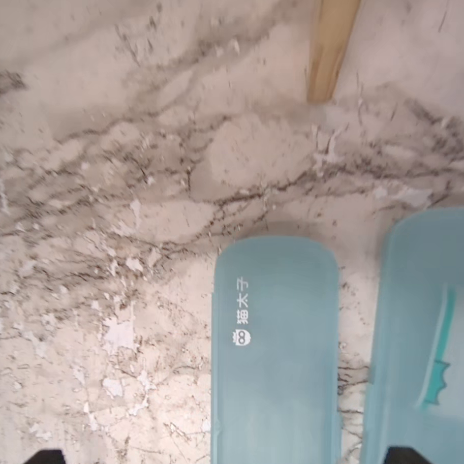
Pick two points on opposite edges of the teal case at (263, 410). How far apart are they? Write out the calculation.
Real size ≈ 7.5 cm
Edge pixels: (212, 410), (336, 411)
Size in pixels = √((336 − 212)² + (411 − 410)²) = 124 px
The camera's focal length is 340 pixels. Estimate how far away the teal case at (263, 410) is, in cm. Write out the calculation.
Depth = focal length × real size / size in pixels = 340 × 7.5 / 124 = 20.6 cm
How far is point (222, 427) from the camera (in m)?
0.21
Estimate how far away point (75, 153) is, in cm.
24.1
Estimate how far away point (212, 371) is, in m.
0.21
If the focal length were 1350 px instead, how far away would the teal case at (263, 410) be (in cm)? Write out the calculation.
Depth = focal length × real size / size in pixels = 1350 × 7.5 / 124 = 81.7 cm
